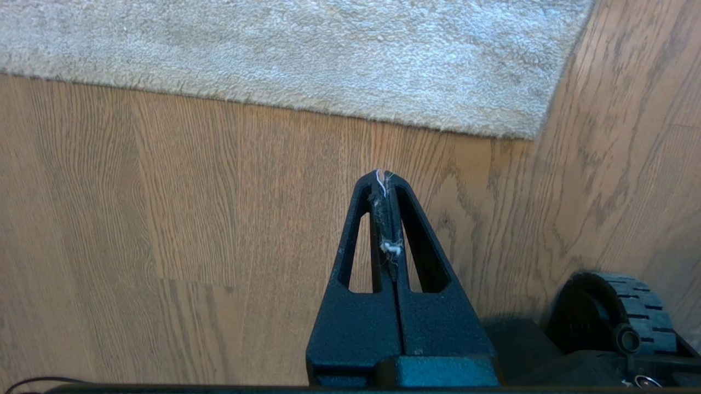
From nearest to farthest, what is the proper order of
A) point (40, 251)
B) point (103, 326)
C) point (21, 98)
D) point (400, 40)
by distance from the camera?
point (400, 40), point (21, 98), point (40, 251), point (103, 326)

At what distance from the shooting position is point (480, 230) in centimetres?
49.2

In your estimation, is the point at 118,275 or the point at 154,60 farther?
the point at 118,275

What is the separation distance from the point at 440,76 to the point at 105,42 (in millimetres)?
374

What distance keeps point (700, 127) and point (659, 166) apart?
0.06 m

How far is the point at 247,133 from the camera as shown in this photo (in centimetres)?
44.1

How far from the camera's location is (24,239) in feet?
1.77

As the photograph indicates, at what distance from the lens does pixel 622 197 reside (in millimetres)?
461

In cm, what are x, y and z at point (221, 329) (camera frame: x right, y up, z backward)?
(-21.5, -20.9, -58.9)

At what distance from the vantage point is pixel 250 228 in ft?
1.65

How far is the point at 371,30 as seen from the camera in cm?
37.8

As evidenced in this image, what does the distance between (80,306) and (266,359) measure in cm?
32.3

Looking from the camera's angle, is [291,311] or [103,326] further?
[103,326]

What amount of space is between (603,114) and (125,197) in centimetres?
62.5

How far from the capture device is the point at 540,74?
38.3 centimetres

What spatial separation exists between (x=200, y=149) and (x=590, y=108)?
0.48m

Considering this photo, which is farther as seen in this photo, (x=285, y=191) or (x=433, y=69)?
(x=285, y=191)

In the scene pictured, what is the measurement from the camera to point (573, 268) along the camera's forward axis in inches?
20.18

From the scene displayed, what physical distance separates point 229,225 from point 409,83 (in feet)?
1.01

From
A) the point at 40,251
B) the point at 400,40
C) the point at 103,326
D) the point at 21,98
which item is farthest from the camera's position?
the point at 103,326

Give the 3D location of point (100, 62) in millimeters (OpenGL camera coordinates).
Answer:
(-287, 163, -404)

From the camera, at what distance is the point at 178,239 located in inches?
20.34

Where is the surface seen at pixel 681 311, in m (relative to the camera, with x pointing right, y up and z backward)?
(0.502, -0.162, -0.536)
